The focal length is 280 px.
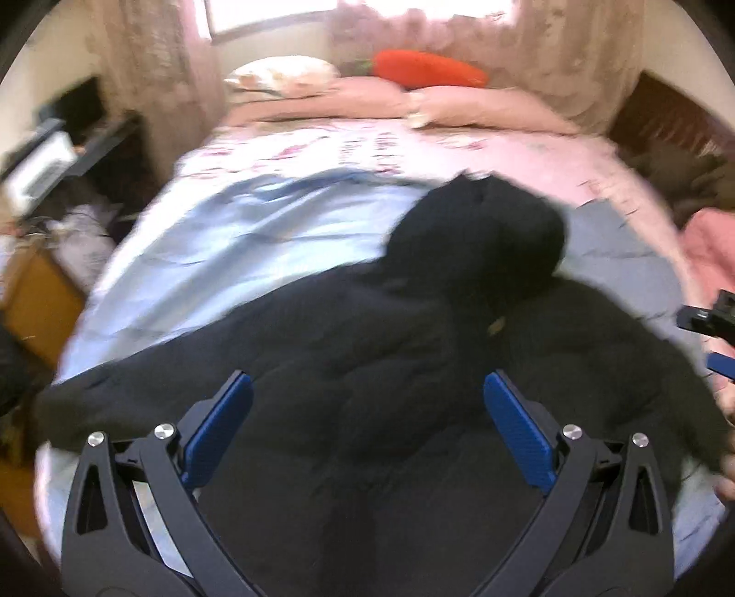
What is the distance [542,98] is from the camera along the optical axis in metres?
0.912

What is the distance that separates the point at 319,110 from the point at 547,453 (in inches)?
44.29

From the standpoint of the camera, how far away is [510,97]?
933mm

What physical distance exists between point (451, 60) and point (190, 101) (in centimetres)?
118.6

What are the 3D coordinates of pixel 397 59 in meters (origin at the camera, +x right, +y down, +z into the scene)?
(0.124, -0.959, 0.868)

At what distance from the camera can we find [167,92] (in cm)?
81.1

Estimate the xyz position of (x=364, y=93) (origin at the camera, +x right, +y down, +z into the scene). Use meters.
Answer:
(-0.012, -0.760, 0.886)

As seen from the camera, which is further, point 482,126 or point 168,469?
point 482,126

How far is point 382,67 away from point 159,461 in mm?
1320

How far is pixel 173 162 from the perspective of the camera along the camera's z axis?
3.591 ft

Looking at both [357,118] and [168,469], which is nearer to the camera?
[168,469]

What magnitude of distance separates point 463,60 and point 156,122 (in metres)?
1.496

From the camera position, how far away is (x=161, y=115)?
35.48 inches

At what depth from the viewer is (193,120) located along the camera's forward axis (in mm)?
965

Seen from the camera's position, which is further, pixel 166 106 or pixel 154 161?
pixel 154 161

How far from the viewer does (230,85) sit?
96.3 cm

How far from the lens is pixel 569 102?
0.874 metres
